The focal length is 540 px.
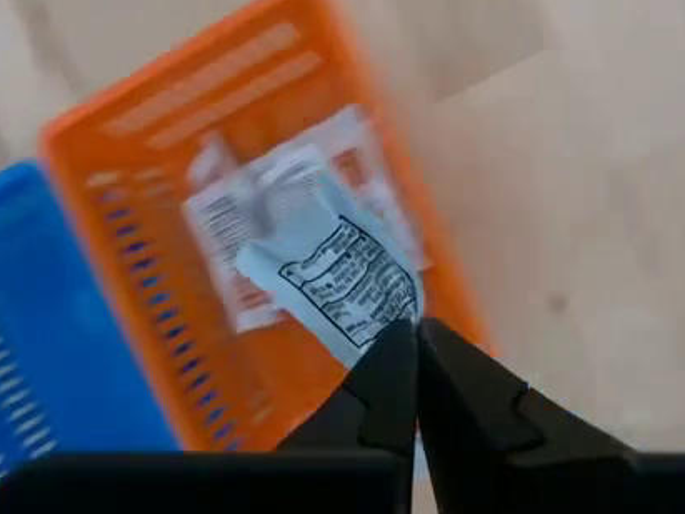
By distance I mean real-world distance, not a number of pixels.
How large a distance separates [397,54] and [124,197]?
0.118m

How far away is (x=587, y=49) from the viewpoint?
0.192 m

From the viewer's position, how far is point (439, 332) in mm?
96

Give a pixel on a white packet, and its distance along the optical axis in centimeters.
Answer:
(345, 286), 20.3 centimeters

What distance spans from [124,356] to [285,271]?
103 millimetres

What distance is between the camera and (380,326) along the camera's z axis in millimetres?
200

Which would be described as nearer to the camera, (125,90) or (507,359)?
(125,90)

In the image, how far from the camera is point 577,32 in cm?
19.2

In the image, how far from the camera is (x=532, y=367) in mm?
216

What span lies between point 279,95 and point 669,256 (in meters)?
0.162

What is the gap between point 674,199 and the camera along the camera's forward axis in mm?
194

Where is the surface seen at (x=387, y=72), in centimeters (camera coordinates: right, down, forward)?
(1.8, -7.2, 21.0)

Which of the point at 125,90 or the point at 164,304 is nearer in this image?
the point at 125,90

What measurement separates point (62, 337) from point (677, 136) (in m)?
0.277

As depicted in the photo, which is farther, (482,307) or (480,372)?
(482,307)

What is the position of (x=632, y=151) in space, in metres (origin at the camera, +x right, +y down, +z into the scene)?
(0.107, -0.039, 0.195)

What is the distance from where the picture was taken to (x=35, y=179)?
19.0cm

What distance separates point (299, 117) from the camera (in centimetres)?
21.7
